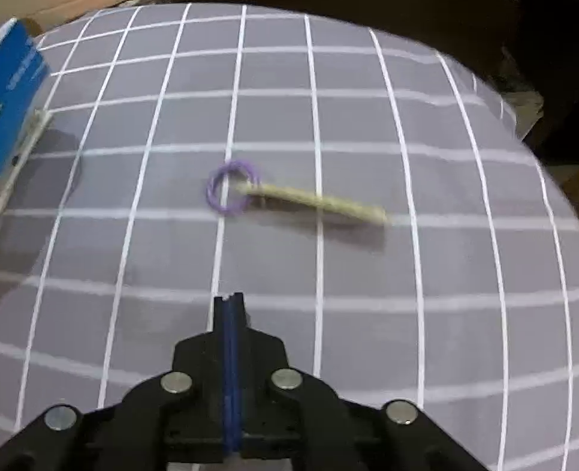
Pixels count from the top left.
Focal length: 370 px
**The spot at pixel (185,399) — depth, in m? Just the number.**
0.074

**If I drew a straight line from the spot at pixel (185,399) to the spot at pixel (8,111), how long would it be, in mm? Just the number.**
127

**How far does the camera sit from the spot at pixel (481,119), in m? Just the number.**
0.164

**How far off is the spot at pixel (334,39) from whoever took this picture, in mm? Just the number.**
184

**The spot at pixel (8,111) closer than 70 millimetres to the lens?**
no

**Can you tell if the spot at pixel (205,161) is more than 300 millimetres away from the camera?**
no

